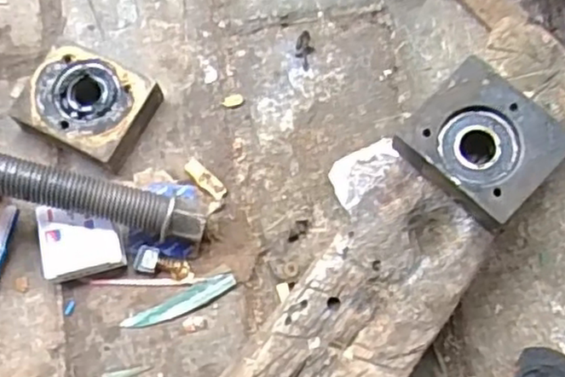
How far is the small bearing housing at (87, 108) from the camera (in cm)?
46.1
